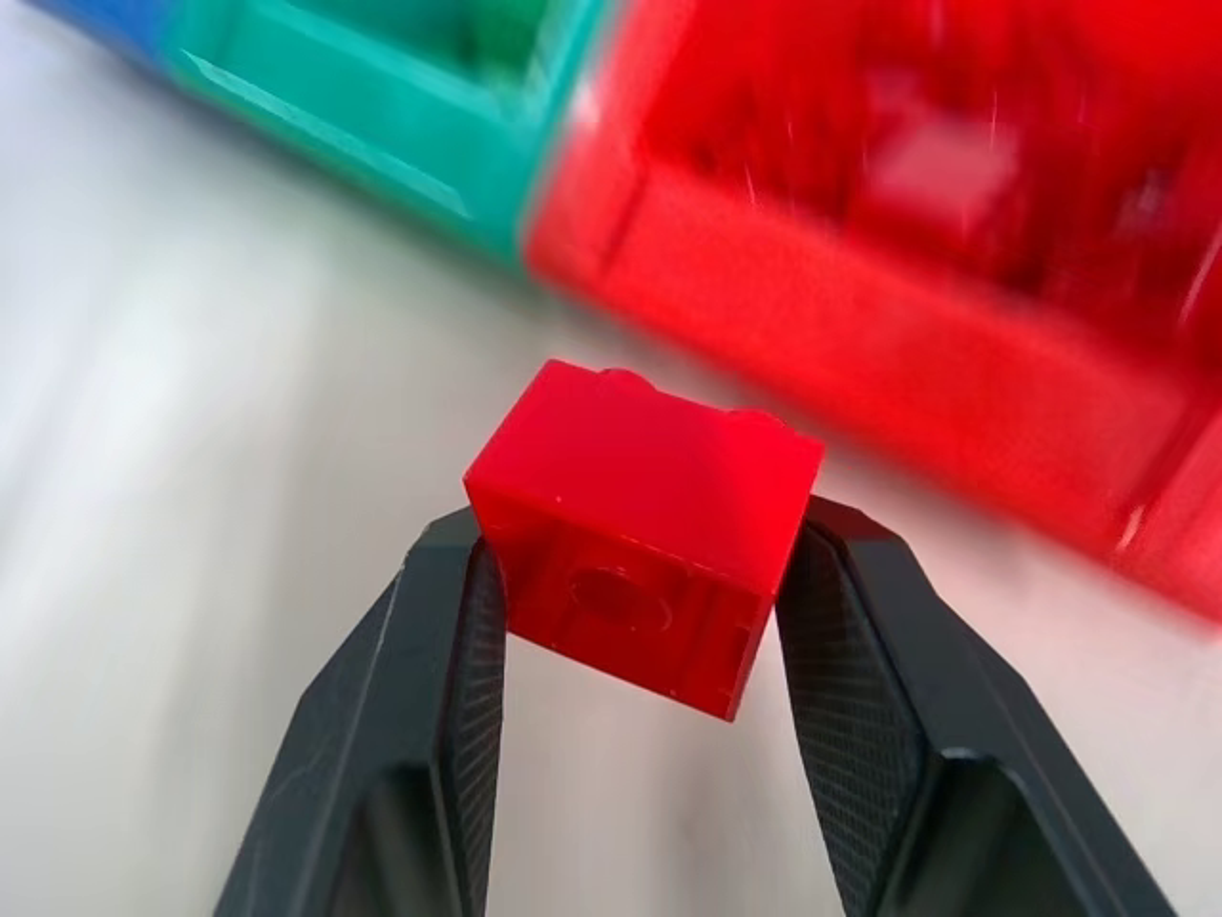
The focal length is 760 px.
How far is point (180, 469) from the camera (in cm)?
15.1
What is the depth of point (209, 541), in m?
0.140
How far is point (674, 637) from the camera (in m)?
0.083
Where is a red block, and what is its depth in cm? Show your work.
Position in the image: (642, 535)
Edges: (468, 471), (781, 578)
Size in the image = sqrt((781 - 468)**2 + (578 - 471)**2) = 331 px
Real size ~ 3.4 cm
Depth = focal length * real size / size in the image = 760 * 3.4 / 331 = 7.8 cm
